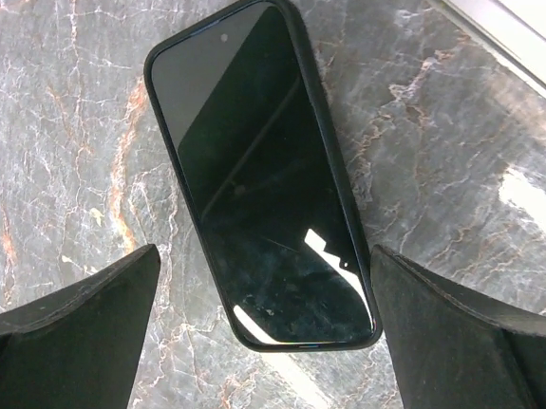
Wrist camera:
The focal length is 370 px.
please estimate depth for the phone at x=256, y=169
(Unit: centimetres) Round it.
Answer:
Somewhere near 16 cm.
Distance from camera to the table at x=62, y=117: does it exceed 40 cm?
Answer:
Nope
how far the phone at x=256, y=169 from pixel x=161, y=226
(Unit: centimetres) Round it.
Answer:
I get 7 cm.
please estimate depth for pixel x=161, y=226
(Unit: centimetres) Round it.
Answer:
Its depth is about 20 cm.
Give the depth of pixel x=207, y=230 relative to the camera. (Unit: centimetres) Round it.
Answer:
Roughly 18 cm from the viewpoint.
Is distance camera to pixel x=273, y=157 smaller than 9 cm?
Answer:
Nope
